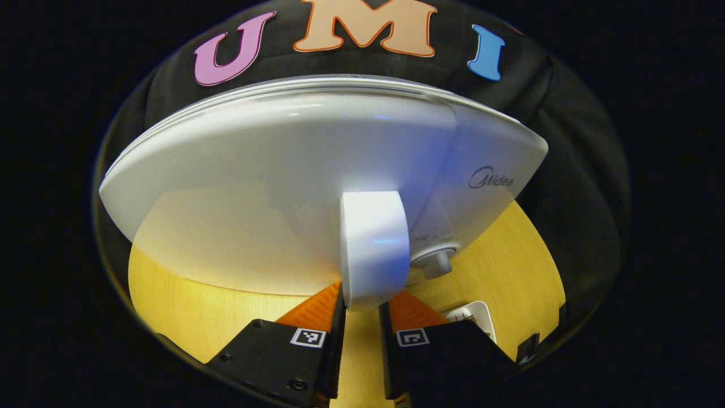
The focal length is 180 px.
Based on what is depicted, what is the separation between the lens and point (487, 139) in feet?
0.174

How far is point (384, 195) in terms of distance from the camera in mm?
66

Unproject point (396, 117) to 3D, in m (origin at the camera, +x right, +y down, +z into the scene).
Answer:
(0.010, -0.030, 0.046)

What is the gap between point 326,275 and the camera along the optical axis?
132mm

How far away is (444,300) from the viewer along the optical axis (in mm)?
203

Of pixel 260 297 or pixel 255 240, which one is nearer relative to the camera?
pixel 255 240

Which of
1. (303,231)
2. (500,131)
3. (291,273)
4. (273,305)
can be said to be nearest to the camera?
(500,131)

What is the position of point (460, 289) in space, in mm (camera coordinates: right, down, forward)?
(142, 136, 214)

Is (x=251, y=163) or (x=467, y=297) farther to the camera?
(x=467, y=297)

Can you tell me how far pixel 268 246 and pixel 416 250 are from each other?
9.1 centimetres

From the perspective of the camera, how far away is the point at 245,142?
0.147 feet

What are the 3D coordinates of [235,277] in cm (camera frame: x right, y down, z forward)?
(-13.3, 8.3, 14.1)

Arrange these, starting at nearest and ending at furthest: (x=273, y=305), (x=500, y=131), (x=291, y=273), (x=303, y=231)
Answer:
(x=500, y=131) < (x=303, y=231) < (x=291, y=273) < (x=273, y=305)

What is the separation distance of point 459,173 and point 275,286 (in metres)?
0.193

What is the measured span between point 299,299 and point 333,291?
0.111 meters

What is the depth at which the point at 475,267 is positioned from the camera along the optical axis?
0.779 ft

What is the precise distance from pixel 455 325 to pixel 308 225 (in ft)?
0.306

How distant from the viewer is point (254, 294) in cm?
18.7

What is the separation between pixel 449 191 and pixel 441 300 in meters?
0.214

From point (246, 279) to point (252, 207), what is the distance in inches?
5.21

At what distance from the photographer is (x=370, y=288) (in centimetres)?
6.0

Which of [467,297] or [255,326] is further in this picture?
[467,297]

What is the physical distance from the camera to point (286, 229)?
0.082 metres
